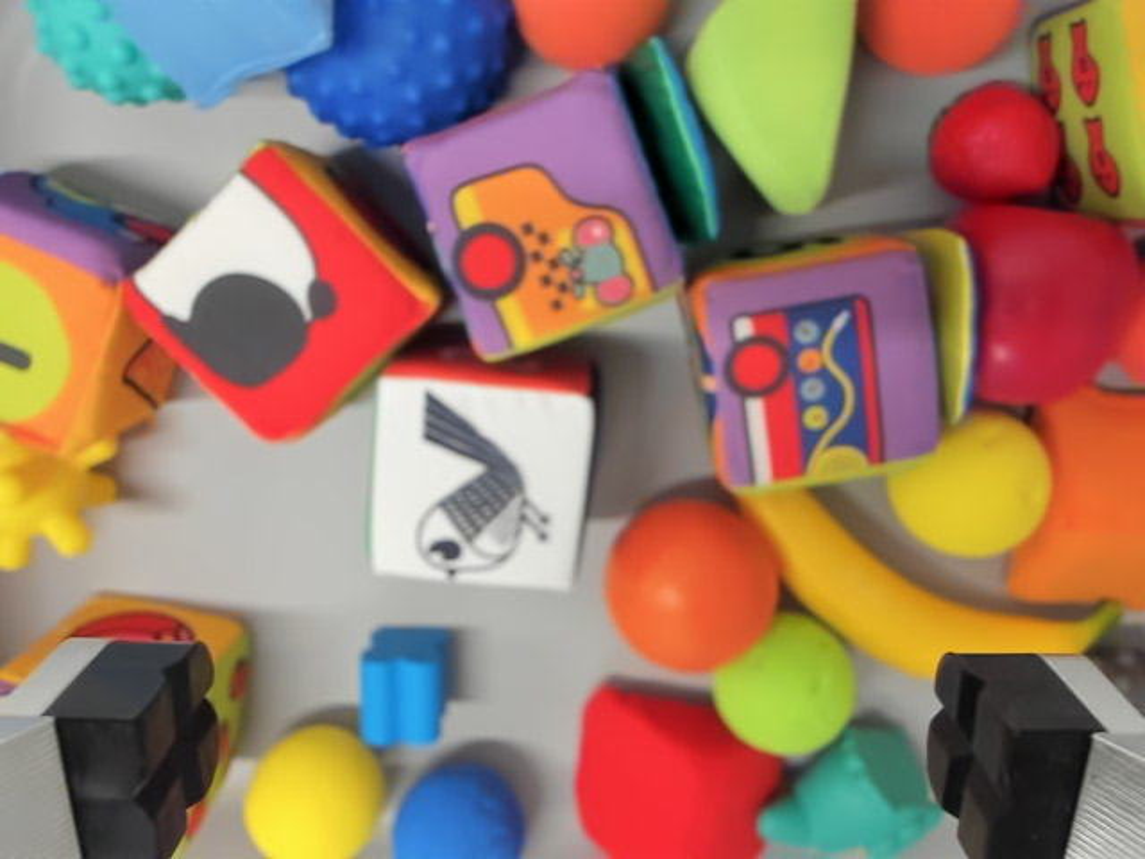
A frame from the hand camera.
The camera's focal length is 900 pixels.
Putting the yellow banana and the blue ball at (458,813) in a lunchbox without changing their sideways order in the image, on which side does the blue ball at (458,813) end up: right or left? left
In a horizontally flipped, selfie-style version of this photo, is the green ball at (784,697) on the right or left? left
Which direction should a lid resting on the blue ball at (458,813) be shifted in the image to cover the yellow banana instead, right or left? right
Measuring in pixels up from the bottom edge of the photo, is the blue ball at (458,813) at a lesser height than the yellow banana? yes
